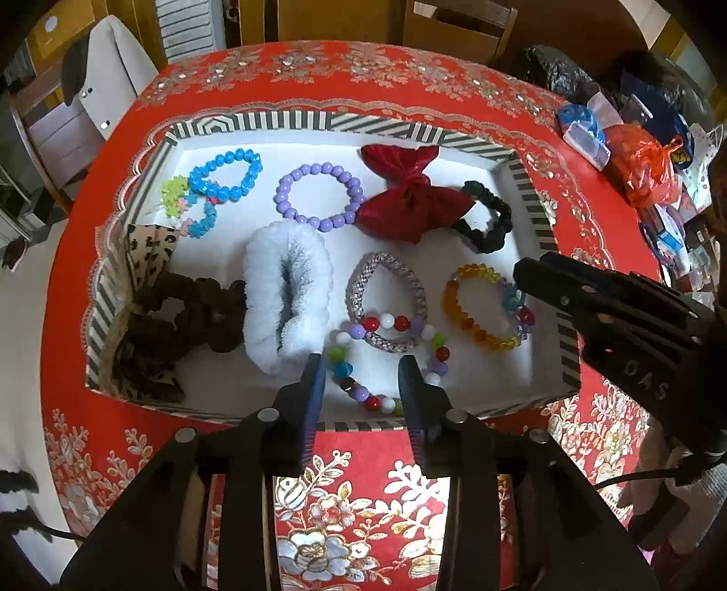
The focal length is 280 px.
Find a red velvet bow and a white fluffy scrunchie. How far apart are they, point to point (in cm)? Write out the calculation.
Red velvet bow: at (412, 208), depth ≈ 19.1 cm
White fluffy scrunchie: at (286, 263), depth ≈ 13.7 cm
Gap in the image plane ≈ 8.8 cm
Depth gap = 19.1 − 13.7 = 5.4 cm
Straight-line distance = √(gap in the image plane² + depth gap²) = √(8.8² + 5.4²) = 10.3 cm
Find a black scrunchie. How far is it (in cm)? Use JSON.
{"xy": [488, 242], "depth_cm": 20.3}
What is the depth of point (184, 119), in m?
0.227
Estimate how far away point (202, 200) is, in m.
0.190
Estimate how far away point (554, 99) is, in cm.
42.4
